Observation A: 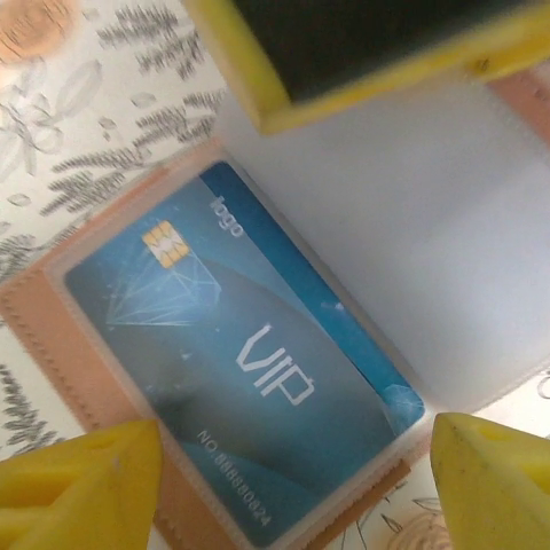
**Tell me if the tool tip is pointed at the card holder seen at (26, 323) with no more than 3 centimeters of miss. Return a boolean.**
False

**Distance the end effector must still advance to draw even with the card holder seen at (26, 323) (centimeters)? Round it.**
Approximately 3 centimeters.

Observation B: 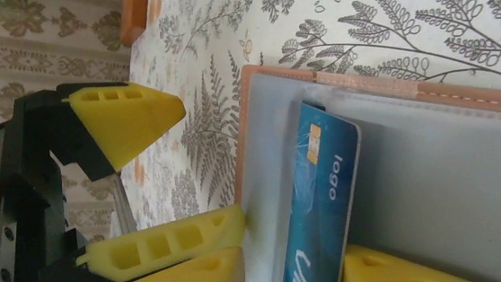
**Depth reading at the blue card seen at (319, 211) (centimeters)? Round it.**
The blue card seen at (319, 211) sits about 9 centimeters away.

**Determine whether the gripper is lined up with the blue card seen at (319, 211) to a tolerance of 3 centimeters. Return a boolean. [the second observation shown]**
True

